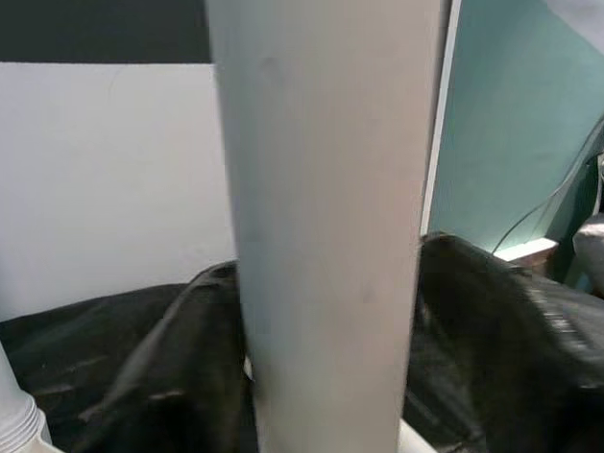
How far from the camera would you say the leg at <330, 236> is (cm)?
Close to 6.5 centimeters.

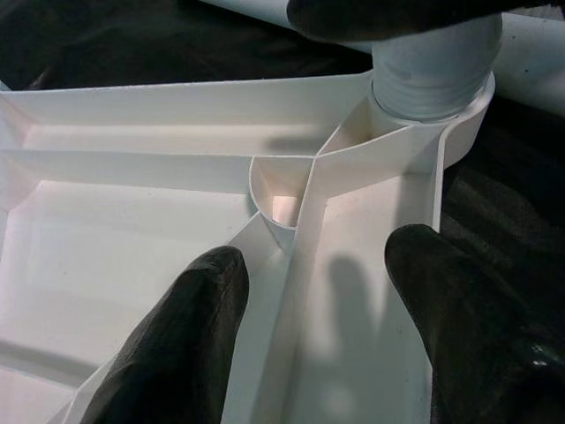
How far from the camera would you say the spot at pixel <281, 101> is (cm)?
Close to 20.3 centimeters.

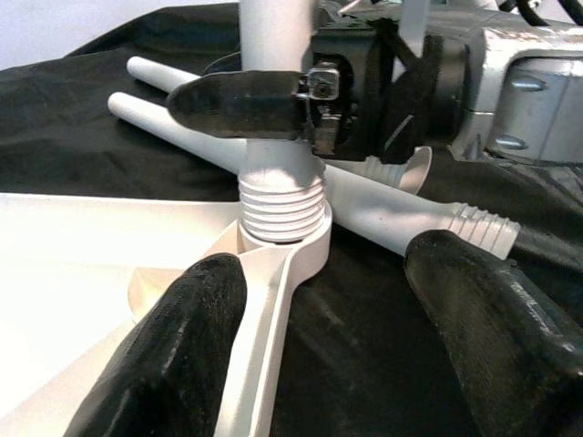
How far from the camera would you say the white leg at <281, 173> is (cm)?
Close to 18.5 centimeters.

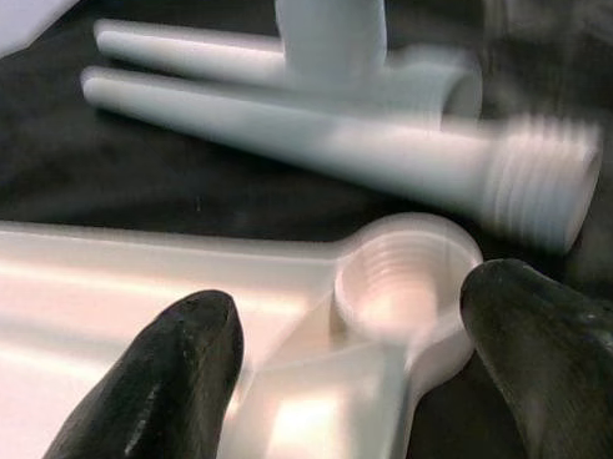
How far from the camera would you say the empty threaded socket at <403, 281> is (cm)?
Close to 17.9 centimeters.

